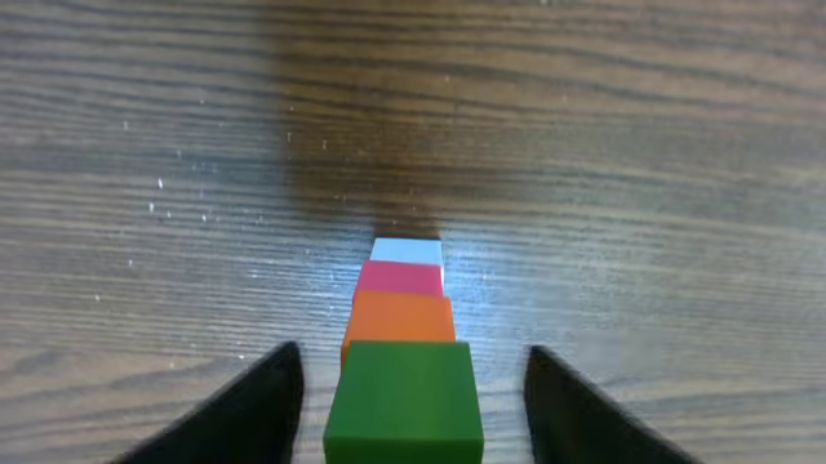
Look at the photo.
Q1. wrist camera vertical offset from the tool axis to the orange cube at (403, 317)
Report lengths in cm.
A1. up: 0.7 cm

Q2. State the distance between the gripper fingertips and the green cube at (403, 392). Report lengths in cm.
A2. about 2.4 cm

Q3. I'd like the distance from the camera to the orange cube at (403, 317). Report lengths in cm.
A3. about 10.4 cm

